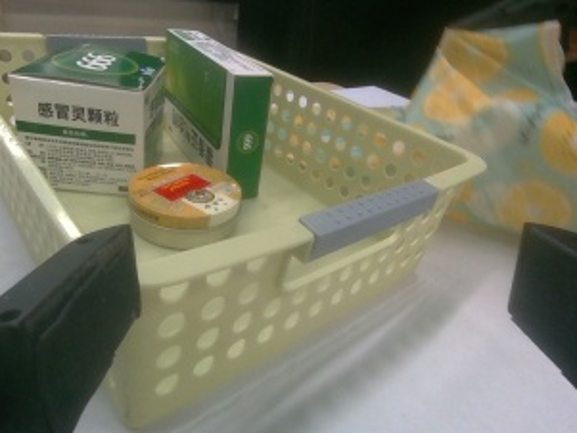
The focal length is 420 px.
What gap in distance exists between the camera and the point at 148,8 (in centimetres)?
151.7

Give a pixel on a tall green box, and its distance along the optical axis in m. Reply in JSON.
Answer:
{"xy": [213, 104], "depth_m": 0.287}

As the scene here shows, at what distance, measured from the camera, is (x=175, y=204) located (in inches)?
9.71

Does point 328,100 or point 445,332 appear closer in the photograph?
point 445,332

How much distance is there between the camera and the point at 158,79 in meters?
0.294

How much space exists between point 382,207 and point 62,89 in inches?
7.96

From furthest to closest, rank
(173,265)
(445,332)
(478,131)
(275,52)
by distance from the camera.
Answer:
(275,52), (478,131), (445,332), (173,265)

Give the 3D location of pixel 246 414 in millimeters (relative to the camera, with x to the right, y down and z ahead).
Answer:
(-17, 80, 168)

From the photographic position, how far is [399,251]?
224 mm

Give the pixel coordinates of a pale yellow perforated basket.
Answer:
(455, 161)

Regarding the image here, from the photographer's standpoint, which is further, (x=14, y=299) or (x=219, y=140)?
(x=219, y=140)

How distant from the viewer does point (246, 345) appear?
0.554ft

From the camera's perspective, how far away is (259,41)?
58.38 inches

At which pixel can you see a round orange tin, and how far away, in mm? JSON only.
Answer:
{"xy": [186, 200], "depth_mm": 253}

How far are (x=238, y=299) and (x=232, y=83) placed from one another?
0.527 ft

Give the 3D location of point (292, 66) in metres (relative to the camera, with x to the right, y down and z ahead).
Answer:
(0.012, -0.498, 1.374)

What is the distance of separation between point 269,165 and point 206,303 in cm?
23.9

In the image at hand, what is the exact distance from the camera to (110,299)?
3.05 inches

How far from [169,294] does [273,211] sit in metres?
0.188

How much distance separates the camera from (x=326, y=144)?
1.007 ft
